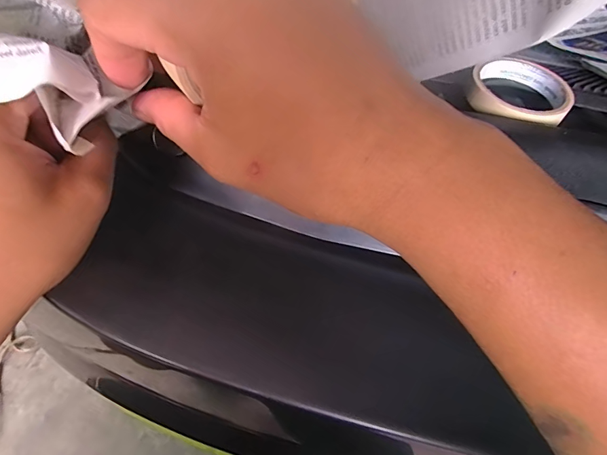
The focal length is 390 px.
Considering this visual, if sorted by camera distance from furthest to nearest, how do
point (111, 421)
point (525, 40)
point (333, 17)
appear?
1. point (111, 421)
2. point (525, 40)
3. point (333, 17)

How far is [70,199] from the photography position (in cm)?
18.6

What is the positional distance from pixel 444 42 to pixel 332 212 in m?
0.110

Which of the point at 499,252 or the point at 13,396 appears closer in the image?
the point at 499,252

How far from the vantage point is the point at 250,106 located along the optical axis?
123 mm

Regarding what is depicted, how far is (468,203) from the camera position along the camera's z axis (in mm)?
126

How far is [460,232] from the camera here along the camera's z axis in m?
0.126

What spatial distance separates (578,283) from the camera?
119 mm

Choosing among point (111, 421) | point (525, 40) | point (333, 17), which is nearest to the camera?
point (333, 17)

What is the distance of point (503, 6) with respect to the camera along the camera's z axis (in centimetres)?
16.5

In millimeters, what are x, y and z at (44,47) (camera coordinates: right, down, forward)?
(-96, -67, 146)

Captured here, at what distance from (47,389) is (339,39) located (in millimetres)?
1086

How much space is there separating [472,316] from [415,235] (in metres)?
0.035

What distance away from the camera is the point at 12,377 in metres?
0.930

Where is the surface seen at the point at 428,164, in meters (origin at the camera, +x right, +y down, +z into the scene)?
(0.041, -0.020, 0.128)

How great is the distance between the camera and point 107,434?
846 millimetres

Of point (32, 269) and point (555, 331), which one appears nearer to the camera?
point (555, 331)

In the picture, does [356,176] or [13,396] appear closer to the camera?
[356,176]

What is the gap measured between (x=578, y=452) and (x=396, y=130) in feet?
0.402

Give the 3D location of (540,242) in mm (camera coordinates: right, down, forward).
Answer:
(74, 5, 122)

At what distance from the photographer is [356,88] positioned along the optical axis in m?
0.123

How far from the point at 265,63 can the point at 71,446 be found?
0.998 meters

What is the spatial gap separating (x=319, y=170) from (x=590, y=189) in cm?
22.4
